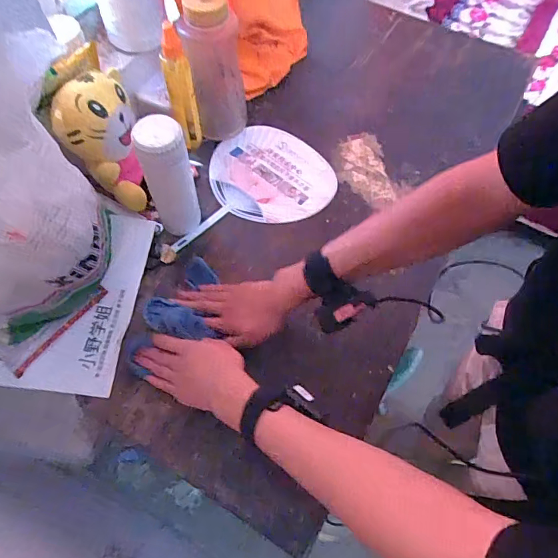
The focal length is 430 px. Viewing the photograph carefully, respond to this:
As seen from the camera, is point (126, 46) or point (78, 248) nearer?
point (78, 248)

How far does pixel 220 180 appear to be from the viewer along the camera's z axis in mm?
731

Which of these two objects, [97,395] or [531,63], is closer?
[97,395]

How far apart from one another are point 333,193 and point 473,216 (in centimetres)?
33.3

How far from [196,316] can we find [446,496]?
0.372 m

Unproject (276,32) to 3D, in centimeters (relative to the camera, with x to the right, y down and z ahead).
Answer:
(-0.4, -46.3, 80.5)

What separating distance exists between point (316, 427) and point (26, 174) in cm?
38.2

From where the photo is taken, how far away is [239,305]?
1.874ft

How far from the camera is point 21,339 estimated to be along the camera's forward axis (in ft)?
1.890

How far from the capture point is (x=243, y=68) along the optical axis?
794mm

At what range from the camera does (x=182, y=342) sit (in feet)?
1.801

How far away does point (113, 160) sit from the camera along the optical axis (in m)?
0.627

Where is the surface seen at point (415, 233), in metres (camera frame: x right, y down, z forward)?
(0.140, -0.047, 0.439)

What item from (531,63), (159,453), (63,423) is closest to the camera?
(159,453)

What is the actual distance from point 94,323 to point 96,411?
12.0 centimetres

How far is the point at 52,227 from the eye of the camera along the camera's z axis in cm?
45.2

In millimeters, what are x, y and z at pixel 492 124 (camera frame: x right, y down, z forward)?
(483, -350, 967)

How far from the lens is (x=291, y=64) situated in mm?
878

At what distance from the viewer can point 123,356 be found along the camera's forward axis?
59.0 cm

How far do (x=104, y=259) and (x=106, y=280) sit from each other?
0.305ft

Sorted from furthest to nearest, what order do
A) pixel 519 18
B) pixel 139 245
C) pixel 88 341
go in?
1. pixel 519 18
2. pixel 139 245
3. pixel 88 341

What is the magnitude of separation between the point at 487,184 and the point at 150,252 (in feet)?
1.562

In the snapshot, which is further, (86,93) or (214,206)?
(214,206)
